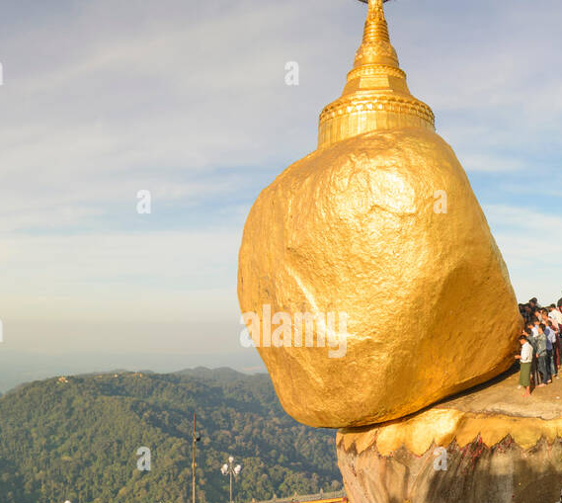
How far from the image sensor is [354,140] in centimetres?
1670

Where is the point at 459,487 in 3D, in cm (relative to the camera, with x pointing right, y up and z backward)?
(401, -524, -1443)

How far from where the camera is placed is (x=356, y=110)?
19601 mm

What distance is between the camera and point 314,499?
27.5m

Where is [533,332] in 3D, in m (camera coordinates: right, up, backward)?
(6.13, -1.97, -16.24)

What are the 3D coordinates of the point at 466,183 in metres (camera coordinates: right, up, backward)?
(4.30, 1.50, -16.13)

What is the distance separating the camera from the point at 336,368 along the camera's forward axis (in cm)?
1553

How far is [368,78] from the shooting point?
2038 centimetres

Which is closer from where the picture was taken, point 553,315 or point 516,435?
point 516,435

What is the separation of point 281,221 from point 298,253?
0.92 metres

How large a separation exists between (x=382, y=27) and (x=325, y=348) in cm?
1068

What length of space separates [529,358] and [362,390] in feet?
13.3

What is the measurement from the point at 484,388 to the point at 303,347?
480 centimetres

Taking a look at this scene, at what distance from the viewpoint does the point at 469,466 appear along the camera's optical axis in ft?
47.3

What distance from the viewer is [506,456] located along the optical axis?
1410cm

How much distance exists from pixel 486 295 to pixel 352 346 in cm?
342

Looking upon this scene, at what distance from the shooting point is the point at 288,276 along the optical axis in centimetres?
1615

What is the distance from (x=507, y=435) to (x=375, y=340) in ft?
11.6

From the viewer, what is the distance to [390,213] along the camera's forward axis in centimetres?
1511
